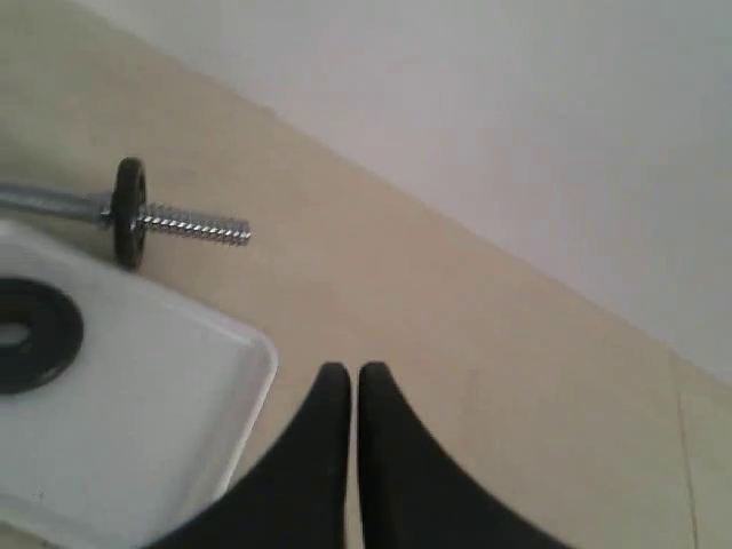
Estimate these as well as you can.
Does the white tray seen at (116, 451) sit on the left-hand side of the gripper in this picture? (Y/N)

Y

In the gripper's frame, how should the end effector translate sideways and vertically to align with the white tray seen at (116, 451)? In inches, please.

Left 6.4 in, then down 7.2 in

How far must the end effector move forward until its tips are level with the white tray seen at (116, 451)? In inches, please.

Approximately 8.1 in

